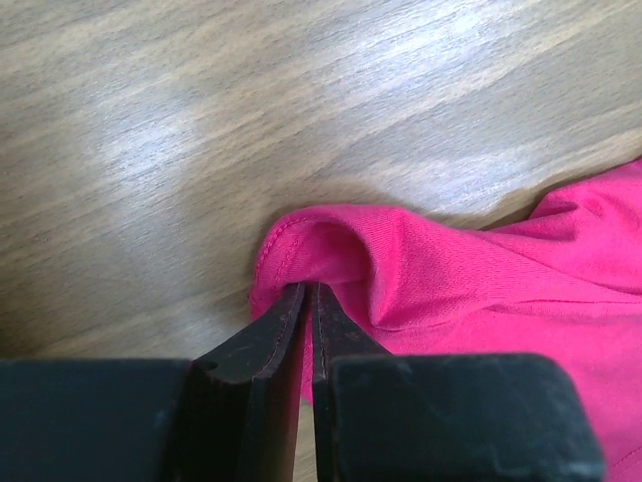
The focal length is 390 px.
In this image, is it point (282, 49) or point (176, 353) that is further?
point (176, 353)

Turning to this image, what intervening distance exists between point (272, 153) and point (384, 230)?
0.156 feet

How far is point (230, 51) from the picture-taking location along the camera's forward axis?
0.121m

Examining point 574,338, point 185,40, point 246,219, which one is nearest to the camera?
point 185,40

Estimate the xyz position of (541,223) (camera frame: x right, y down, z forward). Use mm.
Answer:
(87, -9, 156)

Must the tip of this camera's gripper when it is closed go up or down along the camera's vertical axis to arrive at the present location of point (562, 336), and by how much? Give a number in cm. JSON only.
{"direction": "down", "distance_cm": 2.5}

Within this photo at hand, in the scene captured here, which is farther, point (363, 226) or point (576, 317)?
point (576, 317)

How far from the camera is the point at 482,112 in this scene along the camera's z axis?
0.472 feet

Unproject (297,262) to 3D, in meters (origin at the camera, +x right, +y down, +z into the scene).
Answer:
(-0.010, 0.006, 0.143)

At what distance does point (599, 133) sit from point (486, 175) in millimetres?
52

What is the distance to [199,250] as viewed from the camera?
139mm

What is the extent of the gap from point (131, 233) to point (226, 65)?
0.063m

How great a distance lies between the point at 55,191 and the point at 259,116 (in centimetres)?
6.9

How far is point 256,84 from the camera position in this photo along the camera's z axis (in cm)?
12.5

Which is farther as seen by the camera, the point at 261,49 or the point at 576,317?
the point at 576,317

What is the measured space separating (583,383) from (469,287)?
0.333ft

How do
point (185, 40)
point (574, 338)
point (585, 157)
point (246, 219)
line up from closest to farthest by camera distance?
point (185, 40) → point (246, 219) → point (585, 157) → point (574, 338)

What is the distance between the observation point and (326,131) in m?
0.135

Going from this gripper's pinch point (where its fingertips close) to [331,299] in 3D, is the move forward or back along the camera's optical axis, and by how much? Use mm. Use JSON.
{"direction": "back", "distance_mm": 29}

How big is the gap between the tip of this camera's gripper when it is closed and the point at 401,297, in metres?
0.036

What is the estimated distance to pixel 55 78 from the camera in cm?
11.3

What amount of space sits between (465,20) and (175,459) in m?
0.151

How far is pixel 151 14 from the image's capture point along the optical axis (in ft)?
0.371

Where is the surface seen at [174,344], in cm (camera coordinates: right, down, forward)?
(-5.7, 3.7, 14.9)

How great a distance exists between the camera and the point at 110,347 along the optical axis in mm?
144

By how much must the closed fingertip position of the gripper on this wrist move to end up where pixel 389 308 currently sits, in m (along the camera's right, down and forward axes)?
(0.031, 0.007, 0.001)

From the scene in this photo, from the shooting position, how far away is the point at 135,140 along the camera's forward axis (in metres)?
0.123
